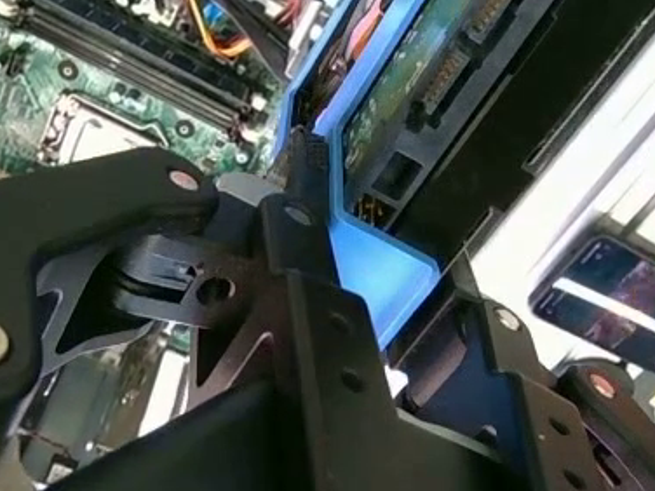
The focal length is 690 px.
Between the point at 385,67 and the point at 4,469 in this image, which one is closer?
the point at 4,469

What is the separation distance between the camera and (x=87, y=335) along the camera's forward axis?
0.328ft

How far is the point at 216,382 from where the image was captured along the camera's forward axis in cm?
10.2

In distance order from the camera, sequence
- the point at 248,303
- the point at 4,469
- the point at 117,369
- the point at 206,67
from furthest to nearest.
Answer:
the point at 117,369 > the point at 206,67 > the point at 248,303 > the point at 4,469

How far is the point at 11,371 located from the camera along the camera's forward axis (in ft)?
0.213

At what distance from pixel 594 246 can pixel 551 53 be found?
37.7cm

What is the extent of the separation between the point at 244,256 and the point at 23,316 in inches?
1.75

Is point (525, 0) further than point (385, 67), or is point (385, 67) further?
point (385, 67)

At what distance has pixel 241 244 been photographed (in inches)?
4.42

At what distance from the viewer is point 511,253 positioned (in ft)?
1.584

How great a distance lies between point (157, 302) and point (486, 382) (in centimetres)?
5.3

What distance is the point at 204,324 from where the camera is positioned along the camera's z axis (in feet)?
0.357

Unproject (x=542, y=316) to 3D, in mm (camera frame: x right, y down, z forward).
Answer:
(153, 50, 494)

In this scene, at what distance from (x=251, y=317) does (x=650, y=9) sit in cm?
7.9

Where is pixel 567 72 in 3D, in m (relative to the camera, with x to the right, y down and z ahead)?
(0.040, -0.029, 0.117)

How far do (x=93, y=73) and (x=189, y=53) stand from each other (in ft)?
0.201

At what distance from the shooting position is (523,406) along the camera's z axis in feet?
0.314

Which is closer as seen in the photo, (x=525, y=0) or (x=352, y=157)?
(x=525, y=0)

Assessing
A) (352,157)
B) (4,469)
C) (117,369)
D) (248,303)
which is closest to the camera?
(4,469)

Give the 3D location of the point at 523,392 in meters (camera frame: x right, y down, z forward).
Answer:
(0.028, 0.021, 0.099)

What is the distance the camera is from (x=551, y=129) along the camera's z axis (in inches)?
4.81

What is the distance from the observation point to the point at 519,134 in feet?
0.405
